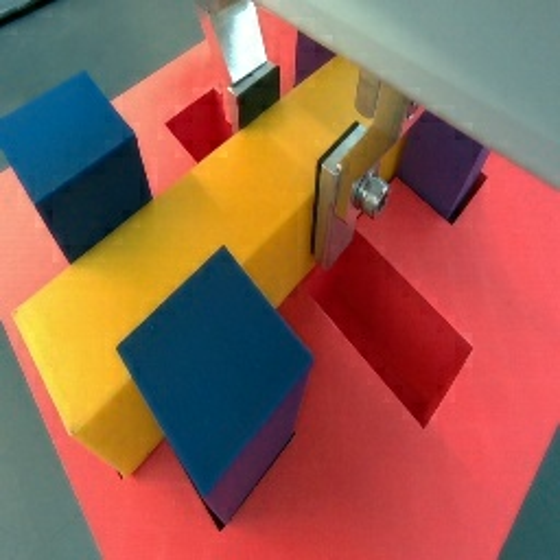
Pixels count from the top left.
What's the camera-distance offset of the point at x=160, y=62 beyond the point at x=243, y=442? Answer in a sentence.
The point at x=160, y=62 is more remote from the camera than the point at x=243, y=442 by 8.9 inches.
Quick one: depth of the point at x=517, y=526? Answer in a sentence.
From where the picture was taken, the point at x=517, y=526 is about 6.2 inches away.
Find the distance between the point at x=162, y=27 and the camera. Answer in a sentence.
In camera coordinates, the point at x=162, y=27 has a depth of 12.4 inches.
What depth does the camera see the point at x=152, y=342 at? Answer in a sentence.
From the look of it, the point at x=152, y=342 is 2.9 inches from the camera.
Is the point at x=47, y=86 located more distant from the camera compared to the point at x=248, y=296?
yep
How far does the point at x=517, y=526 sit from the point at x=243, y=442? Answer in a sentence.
A straight line from the point at x=243, y=442 to the point at x=517, y=526 would be 6.4 inches long.
